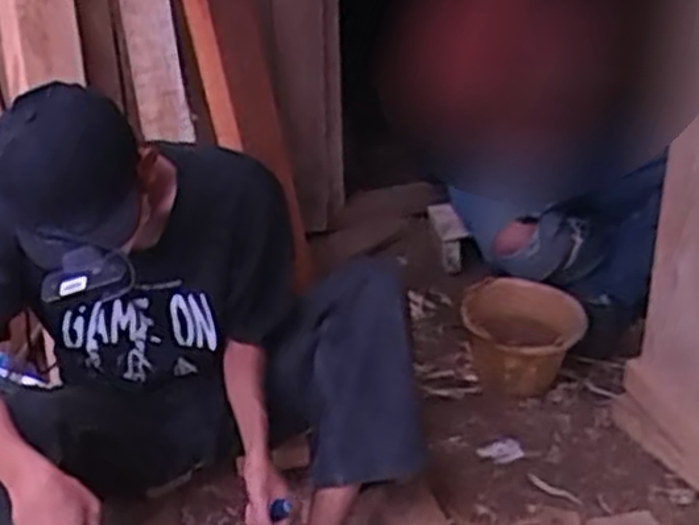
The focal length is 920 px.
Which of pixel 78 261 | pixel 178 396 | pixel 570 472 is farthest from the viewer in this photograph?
pixel 570 472

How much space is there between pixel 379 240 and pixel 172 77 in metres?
0.654

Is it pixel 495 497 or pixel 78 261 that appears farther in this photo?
pixel 495 497

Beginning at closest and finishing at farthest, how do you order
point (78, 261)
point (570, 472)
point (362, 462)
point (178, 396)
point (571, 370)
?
1. point (78, 261)
2. point (362, 462)
3. point (178, 396)
4. point (570, 472)
5. point (571, 370)

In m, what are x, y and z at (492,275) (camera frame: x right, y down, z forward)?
(0.284, 0.025, 1.838)

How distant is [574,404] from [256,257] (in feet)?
2.249

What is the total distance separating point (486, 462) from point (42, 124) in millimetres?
948

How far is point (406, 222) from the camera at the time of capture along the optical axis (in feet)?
6.938

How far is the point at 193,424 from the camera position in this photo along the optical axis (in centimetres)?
141.9

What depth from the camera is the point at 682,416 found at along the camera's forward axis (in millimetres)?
1516

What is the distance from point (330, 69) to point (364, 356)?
1.024 m

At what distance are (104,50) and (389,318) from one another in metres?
1.066

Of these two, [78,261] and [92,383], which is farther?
[92,383]

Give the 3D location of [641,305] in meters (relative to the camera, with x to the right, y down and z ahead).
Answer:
(0.568, 0.083, 1.811)

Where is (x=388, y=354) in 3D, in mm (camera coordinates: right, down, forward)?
(52, 123, 1238)

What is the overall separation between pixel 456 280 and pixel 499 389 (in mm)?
343

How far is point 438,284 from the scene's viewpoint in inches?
79.94

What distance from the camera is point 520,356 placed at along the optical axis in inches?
64.57

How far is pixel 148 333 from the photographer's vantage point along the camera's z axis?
4.406 ft

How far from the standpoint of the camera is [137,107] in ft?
5.852

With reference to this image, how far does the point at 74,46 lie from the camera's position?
5.478 feet

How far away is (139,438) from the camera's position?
4.760 ft
